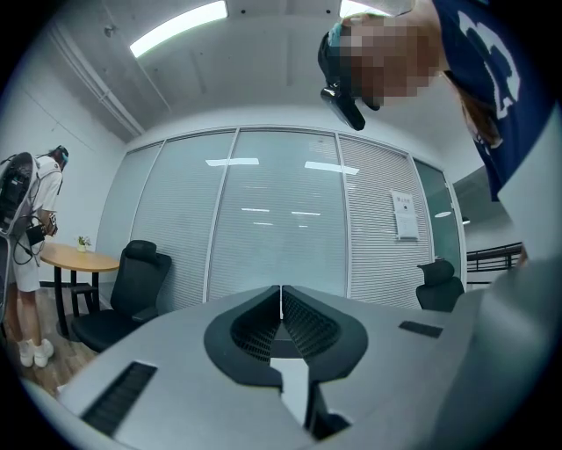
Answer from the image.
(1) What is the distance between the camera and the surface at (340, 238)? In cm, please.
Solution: Estimated at 101.3 cm.
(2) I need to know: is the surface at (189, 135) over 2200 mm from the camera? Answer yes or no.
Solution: No.
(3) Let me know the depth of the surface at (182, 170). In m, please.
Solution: Roughly 1.198 m from the viewpoint.
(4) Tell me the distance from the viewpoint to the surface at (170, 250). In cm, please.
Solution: Estimated at 99.3 cm.
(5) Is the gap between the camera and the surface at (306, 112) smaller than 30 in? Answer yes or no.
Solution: No.
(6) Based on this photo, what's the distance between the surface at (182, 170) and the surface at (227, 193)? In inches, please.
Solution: roughly 27.2 in
